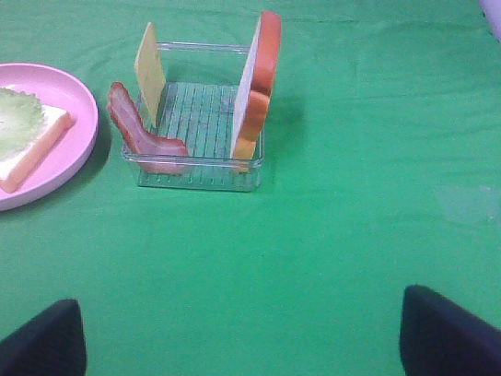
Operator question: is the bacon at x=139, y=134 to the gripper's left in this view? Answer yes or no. Yes
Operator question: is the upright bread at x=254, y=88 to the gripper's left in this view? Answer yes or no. No
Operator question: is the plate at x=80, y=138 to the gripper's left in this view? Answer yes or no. Yes
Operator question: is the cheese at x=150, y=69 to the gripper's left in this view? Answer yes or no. Yes
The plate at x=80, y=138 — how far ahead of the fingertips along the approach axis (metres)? Something like 0.383m.
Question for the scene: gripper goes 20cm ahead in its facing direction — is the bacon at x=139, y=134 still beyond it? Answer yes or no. Yes
